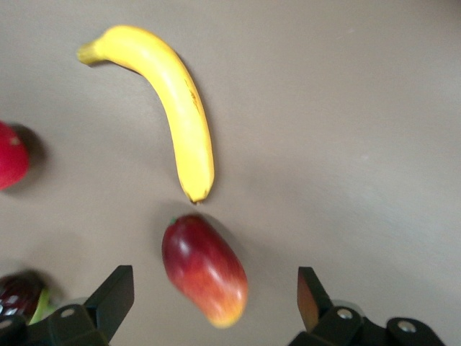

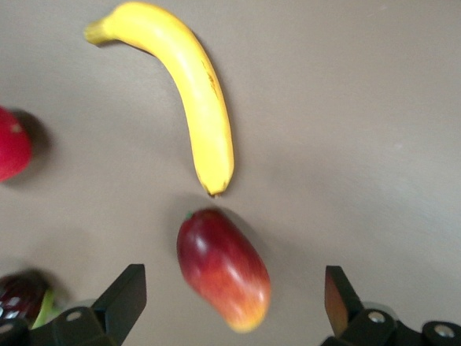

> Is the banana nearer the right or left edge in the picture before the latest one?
Left.
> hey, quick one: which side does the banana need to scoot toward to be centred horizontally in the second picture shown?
Right.
